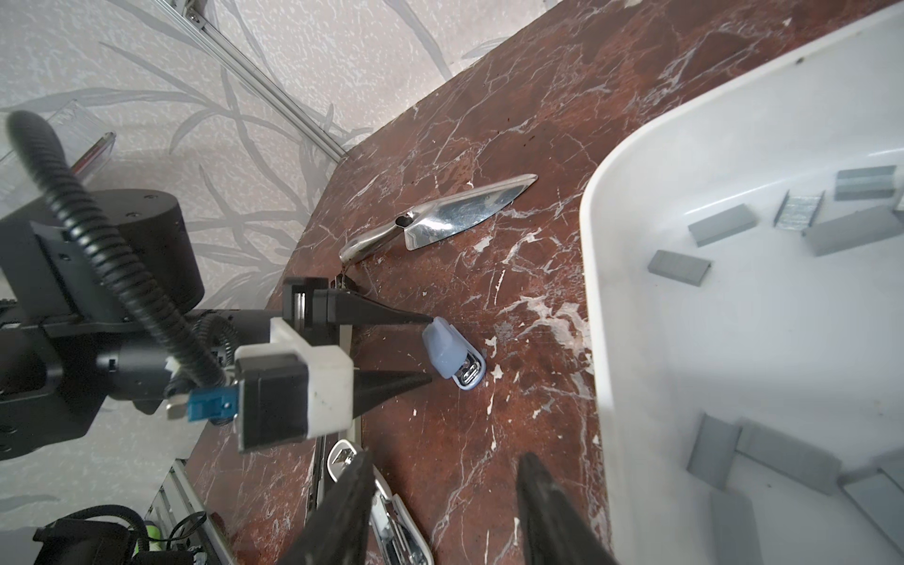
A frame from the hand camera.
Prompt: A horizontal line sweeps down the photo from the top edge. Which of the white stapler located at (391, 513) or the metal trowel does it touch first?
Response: the metal trowel

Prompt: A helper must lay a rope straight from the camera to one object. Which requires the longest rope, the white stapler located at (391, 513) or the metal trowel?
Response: the metal trowel

